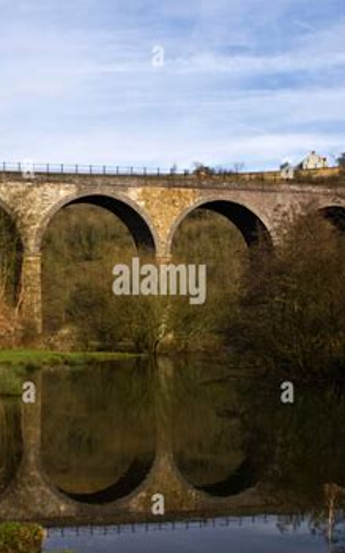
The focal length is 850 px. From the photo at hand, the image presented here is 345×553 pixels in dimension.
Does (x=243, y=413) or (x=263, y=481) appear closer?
(x=263, y=481)

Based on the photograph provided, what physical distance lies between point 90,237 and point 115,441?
45.1m

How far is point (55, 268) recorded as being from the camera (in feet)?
172

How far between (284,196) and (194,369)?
67.3 feet

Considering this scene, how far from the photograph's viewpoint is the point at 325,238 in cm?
2641

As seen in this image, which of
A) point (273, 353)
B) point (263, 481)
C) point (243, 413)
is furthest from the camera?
point (273, 353)

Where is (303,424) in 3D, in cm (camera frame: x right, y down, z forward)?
(278, 316, 1800)

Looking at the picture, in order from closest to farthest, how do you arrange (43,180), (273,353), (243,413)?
1. (243,413)
2. (273,353)
3. (43,180)

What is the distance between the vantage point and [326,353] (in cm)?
2552

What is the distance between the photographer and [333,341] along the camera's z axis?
82.6 ft

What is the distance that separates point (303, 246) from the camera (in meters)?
25.9

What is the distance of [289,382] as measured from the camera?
85.5ft

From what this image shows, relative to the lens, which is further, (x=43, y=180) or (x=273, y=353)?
(x=43, y=180)

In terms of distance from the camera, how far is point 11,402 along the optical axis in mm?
21717

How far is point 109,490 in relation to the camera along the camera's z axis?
12.4 meters

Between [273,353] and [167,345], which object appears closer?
[273,353]

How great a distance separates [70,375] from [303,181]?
27464mm

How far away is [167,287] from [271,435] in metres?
23.8

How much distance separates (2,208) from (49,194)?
265 centimetres

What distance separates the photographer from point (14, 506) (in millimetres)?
10911

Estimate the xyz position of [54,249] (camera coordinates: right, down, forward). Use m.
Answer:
(-8.05, -1.80, 57.93)

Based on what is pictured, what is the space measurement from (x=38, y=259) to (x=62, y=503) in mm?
34948

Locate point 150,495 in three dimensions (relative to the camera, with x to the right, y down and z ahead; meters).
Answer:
(-0.31, 3.13, 12.00)
